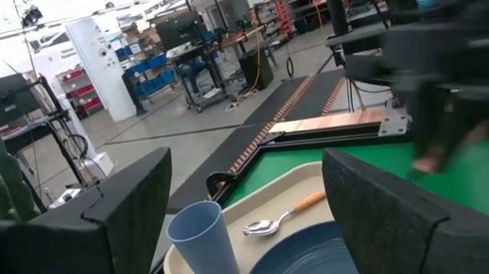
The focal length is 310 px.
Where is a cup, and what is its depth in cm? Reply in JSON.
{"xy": [204, 218], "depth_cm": 51.0}
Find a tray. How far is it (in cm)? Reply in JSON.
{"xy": [264, 206], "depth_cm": 61.7}
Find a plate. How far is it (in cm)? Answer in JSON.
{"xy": [312, 251], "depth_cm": 46.3}
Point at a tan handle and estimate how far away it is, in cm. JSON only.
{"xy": [318, 196], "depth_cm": 57.1}
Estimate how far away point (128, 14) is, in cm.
539.7
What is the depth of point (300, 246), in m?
0.471
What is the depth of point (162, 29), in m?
4.342
